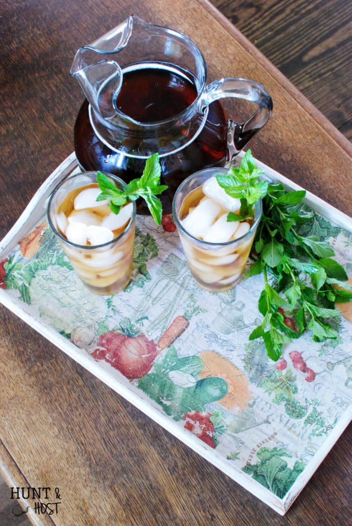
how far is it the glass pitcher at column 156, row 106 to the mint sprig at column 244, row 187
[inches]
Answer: 5.1 inches
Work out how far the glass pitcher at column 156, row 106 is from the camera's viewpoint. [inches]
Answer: 31.7 inches
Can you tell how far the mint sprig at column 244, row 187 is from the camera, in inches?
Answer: 30.0 inches
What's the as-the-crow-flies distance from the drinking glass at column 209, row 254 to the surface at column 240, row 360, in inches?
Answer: 4.9 inches
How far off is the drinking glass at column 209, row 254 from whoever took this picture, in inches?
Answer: 30.9 inches
